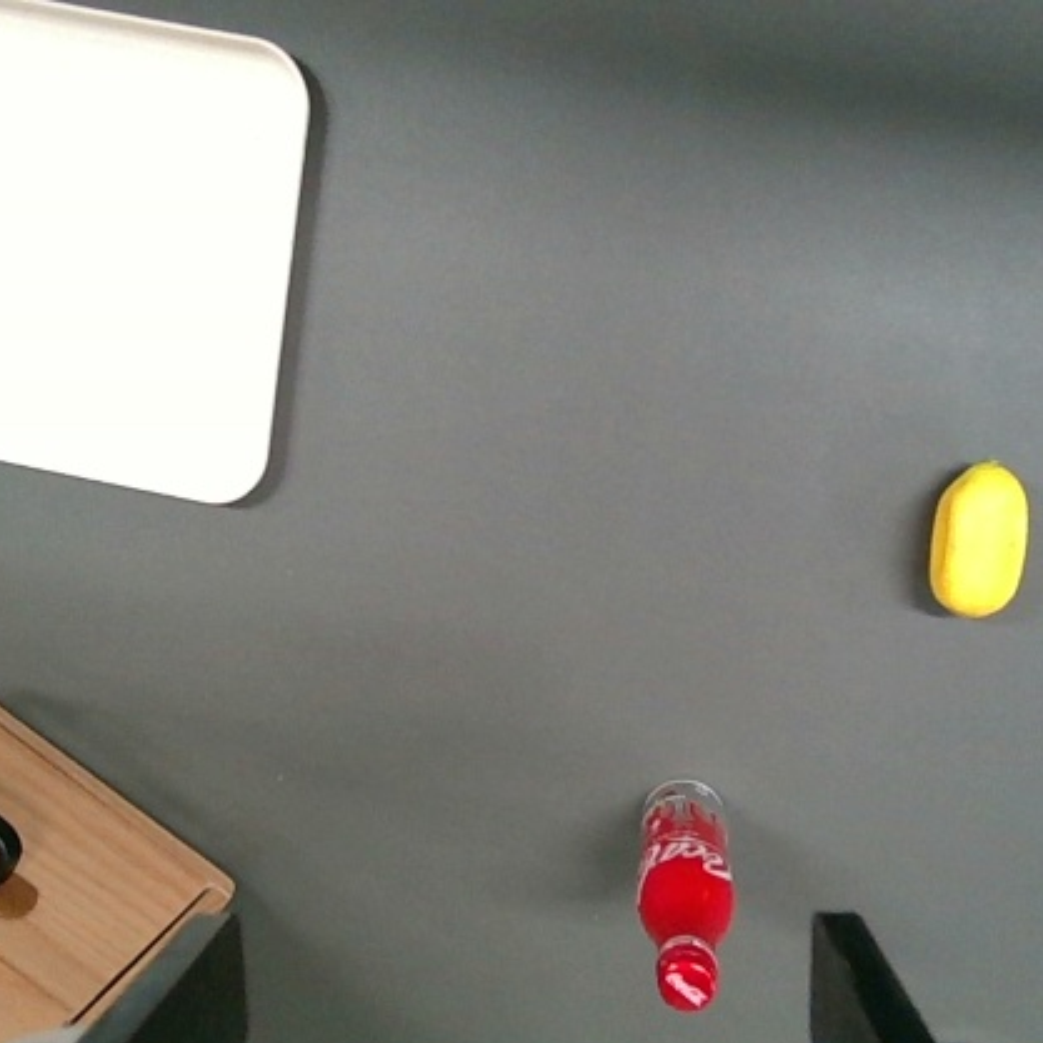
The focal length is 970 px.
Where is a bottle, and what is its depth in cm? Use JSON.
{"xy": [681, 894], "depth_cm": 48.7}
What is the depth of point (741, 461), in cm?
57.2
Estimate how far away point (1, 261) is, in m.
0.58
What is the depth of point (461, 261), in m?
0.56
